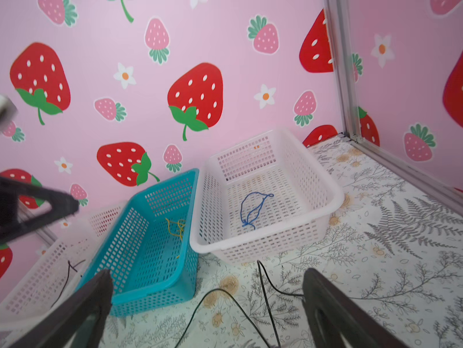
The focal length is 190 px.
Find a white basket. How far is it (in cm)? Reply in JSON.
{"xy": [270, 164], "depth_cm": 59.5}
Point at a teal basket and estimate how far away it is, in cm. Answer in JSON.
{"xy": [150, 261], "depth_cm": 51.6}
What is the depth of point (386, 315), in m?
0.245
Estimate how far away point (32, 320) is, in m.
0.384
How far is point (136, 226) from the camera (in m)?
0.599
